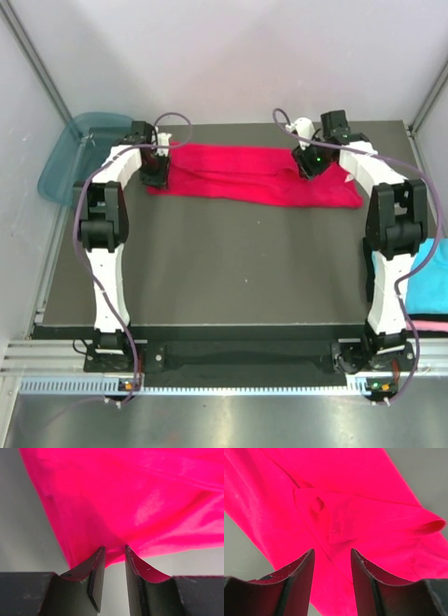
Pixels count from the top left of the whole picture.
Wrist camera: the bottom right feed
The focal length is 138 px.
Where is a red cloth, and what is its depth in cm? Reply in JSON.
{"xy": [339, 518], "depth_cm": 19.3}
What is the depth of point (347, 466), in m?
0.18
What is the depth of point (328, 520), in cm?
19.2
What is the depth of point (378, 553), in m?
0.21
